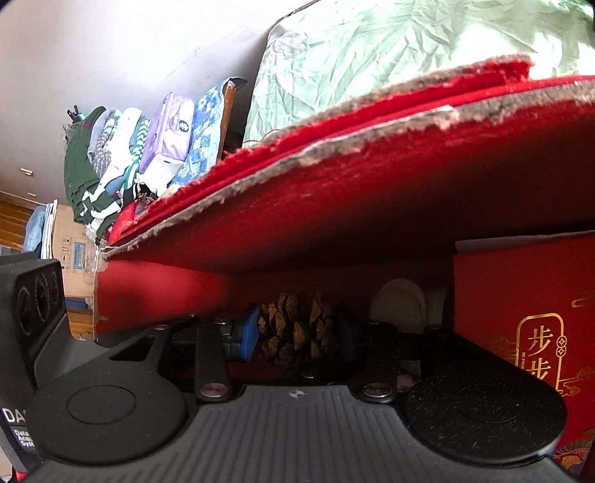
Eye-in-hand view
The direct distance between the red box at (372, 208) and the spot at (438, 206) works out to 2 cm.
From the viewpoint of this photo, the red box at (372, 208) is 8 cm away.
The distance from the camera to the spot at (247, 67) is 47 cm.
Of the spot at (276, 287) and the spot at (326, 129), the one sitting further away is the spot at (276, 287).
The camera is separated from the spot at (438, 206) by 7 cm.
Measured from the camera, the spot at (194, 60) is 44 cm away.
The range from the camera to the spot at (133, 85) is 49 cm.
